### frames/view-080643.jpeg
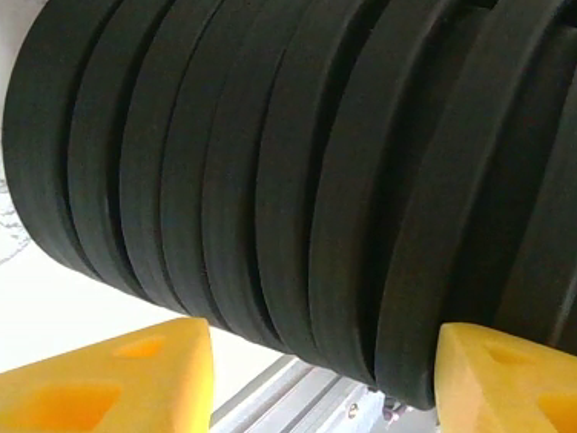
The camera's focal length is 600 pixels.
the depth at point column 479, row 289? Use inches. about 3.6 in
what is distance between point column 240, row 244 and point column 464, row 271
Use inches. about 1.5 in
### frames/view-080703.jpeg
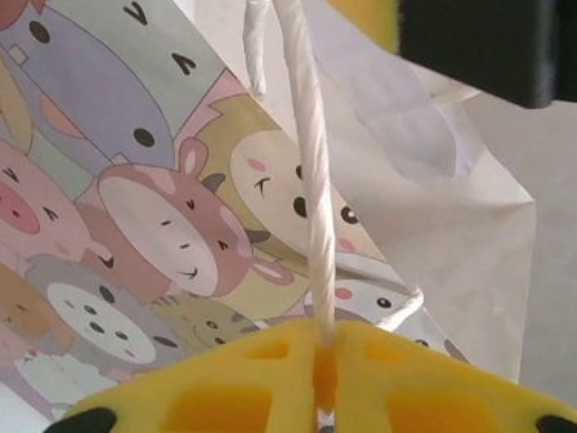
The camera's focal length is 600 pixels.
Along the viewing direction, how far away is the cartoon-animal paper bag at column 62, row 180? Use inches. about 7.3 in
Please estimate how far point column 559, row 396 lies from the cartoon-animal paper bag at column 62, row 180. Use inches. about 28.3 in
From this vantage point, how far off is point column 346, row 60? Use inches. about 10.0 in
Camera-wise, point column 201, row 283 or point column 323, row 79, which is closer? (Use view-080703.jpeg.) point column 201, row 283
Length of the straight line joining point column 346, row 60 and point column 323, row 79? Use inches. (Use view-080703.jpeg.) about 0.6 in
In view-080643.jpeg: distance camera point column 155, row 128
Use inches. about 4.3 in
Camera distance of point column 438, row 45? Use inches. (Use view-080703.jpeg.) about 5.2 in
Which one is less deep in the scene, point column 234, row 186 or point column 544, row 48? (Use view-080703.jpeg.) point column 544, row 48
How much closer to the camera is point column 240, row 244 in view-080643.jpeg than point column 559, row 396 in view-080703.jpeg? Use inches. 24.9 in
